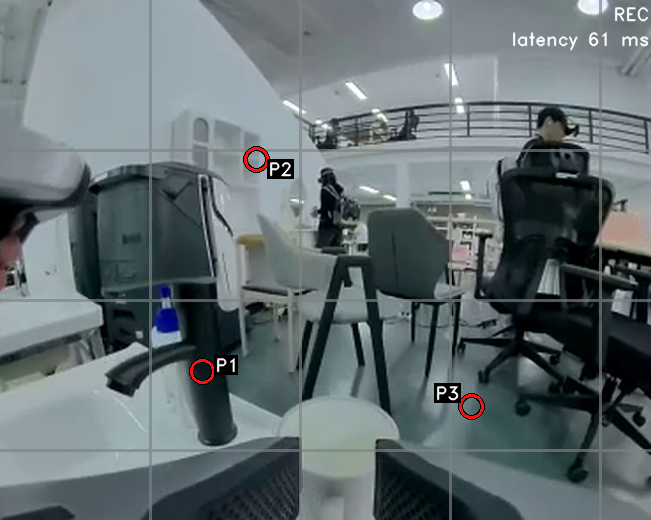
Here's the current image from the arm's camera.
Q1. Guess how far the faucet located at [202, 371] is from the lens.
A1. about 23 centimeters

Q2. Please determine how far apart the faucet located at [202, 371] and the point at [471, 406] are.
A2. about 114 centimeters

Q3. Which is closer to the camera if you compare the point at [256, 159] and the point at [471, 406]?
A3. the point at [471, 406]

